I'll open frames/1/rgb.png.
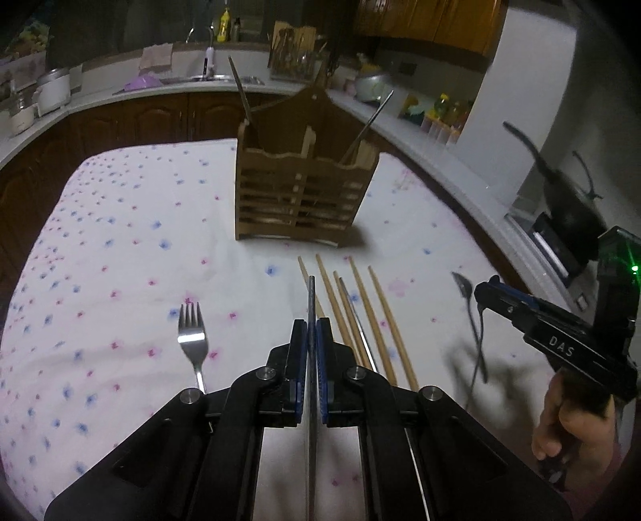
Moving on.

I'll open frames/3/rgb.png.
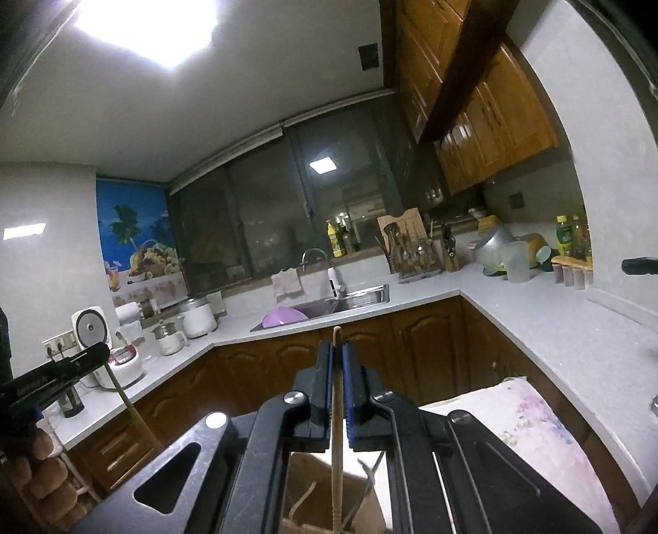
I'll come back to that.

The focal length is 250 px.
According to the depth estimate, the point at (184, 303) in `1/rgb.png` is 0.22 metres from the camera.
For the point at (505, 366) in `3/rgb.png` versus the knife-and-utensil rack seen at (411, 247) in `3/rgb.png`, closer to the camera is the point at (505, 366) in `3/rgb.png`.
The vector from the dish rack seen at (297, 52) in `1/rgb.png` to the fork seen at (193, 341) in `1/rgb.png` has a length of 1.60 metres.
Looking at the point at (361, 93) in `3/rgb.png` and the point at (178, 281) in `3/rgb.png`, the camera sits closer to the point at (361, 93) in `3/rgb.png`.
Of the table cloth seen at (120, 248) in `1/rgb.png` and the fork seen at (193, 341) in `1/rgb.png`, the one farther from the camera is the table cloth.
